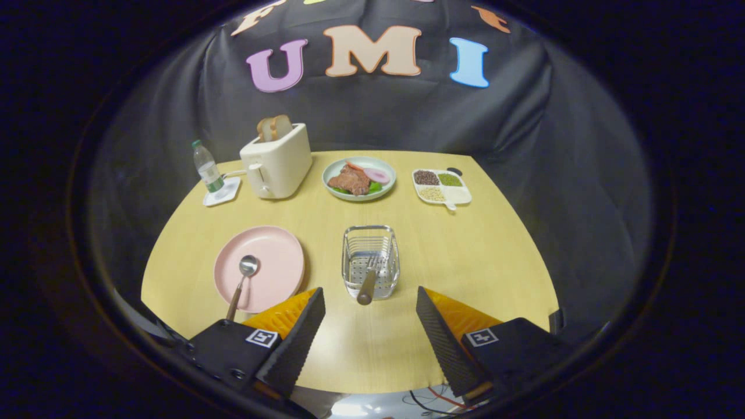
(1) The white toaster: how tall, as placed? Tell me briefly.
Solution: I'd say 17.8 centimetres.
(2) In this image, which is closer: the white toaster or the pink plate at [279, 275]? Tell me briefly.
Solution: the pink plate
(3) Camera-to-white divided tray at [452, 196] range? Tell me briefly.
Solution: Approximately 48.2 centimetres.
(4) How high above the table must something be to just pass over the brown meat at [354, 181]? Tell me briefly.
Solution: Its top is 5.1 centimetres up.
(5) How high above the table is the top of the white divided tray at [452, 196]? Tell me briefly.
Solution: Its top is 2.2 centimetres up.
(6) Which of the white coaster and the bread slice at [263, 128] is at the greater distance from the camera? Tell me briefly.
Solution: The white coaster is more distant.
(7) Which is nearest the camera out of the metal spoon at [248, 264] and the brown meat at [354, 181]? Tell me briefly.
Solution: the metal spoon
